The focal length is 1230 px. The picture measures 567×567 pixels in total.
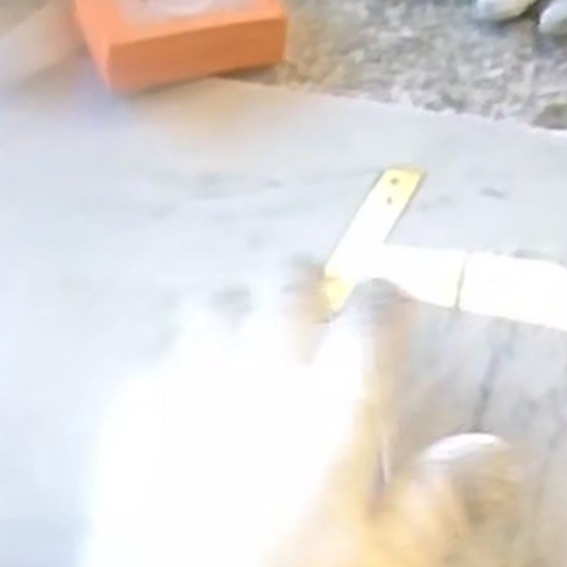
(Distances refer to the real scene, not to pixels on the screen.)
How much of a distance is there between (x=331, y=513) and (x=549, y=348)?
0.475ft

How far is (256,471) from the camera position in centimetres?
34.2

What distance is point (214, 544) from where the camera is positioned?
0.33 m

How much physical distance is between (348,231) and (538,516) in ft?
0.68

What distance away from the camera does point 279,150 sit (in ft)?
1.99

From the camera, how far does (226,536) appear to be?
1.080 feet

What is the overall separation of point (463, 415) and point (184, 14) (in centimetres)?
28.5

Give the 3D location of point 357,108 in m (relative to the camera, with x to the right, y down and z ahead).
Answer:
(0.037, -0.087, 0.628)

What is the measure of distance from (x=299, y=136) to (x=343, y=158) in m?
0.03

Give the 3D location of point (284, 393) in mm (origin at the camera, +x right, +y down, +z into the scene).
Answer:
(0, 32, 363)

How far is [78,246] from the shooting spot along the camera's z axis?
57.3 centimetres

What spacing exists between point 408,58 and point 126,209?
6.83 inches

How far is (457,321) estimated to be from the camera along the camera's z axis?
1.451 ft

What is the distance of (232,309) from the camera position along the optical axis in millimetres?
404

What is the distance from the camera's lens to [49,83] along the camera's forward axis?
0.63m

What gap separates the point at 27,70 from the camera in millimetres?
639

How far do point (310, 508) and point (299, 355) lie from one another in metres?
0.06

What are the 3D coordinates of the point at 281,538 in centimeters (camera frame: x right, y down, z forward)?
(-0.1, 6.6, 31.8)
